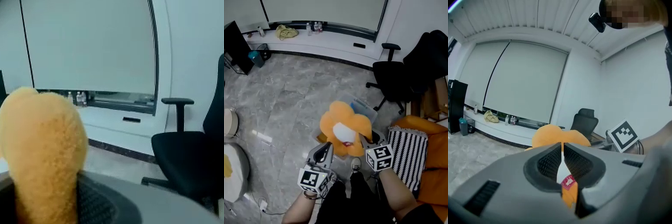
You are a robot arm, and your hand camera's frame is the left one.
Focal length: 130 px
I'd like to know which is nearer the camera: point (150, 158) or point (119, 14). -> point (119, 14)
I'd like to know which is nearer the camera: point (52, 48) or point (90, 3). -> point (90, 3)
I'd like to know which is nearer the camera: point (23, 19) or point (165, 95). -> point (165, 95)
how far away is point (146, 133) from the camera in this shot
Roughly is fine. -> 123 centimeters
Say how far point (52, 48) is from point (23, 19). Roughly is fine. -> 79 centimeters
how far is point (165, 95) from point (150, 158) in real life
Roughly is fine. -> 60 centimeters
